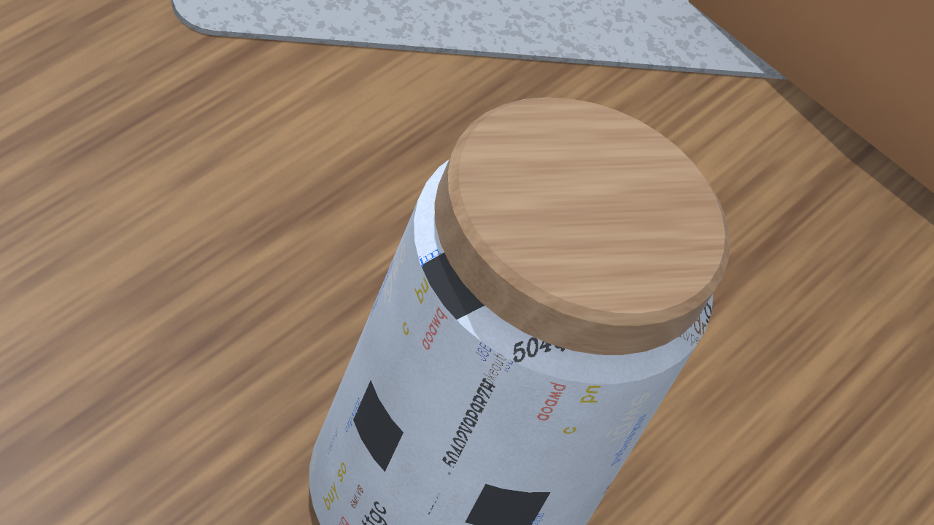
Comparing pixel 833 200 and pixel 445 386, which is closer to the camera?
pixel 445 386

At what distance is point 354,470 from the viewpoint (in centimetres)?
54.6

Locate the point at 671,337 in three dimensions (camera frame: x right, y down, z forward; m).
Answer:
(0.047, 0.017, 0.493)

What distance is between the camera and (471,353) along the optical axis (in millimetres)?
491

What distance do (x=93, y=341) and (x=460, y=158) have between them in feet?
0.489

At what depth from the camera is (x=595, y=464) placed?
1.710 feet

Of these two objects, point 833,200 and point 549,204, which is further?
point 833,200

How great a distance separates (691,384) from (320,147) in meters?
0.135

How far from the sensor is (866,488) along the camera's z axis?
25.27 inches

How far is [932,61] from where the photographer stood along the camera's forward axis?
0.708m

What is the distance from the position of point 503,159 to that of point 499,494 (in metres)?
0.083

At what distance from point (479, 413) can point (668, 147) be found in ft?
0.259

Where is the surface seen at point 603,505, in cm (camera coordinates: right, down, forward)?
(3.8, 6.9, 60.9)

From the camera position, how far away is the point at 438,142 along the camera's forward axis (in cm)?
68.2

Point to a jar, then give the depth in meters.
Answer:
(524,324), 0.482 meters

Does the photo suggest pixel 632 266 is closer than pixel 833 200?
Yes

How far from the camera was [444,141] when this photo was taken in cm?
68.3

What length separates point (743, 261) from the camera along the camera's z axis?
688mm
